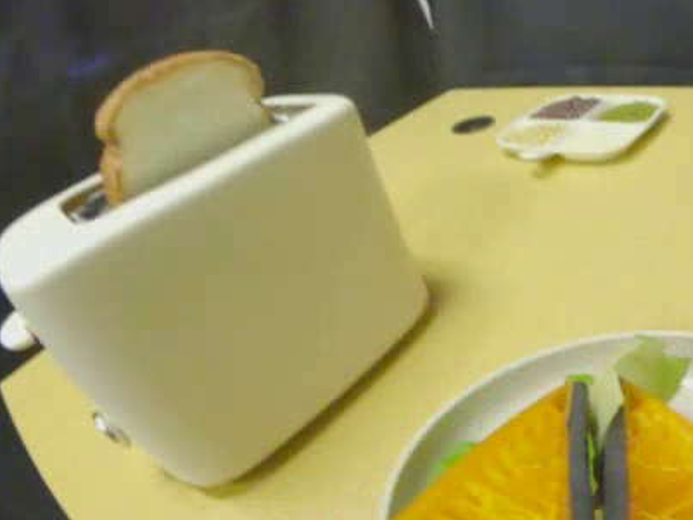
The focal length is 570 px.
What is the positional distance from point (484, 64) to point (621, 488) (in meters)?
1.017

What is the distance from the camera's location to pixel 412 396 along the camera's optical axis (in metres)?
0.333

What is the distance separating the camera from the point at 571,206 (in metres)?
0.451

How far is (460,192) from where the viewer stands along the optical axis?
0.554 m

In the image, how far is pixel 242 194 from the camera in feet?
0.855

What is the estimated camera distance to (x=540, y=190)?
1.634 feet

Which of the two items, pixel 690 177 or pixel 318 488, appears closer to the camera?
pixel 318 488

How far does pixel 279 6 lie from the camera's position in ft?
2.785

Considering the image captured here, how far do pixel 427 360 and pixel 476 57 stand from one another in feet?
2.656

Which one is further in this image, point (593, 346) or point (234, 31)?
point (234, 31)

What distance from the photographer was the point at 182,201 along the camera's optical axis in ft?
0.793

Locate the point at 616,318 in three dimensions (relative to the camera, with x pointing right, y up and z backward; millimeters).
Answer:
(161, -45, -319)

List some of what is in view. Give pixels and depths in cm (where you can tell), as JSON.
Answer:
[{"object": "small divided dish", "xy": [581, 126], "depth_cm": 54.5}, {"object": "leafy greens", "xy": [650, 372]}, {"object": "cream toaster", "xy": [220, 289], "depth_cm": 26.6}]

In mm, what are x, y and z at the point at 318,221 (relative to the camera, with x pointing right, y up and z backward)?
(-15, 22, -297)

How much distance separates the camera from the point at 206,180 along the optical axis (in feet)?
0.816

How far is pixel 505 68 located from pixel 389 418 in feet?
2.762

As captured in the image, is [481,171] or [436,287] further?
[481,171]

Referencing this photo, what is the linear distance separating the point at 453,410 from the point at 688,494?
182 millimetres
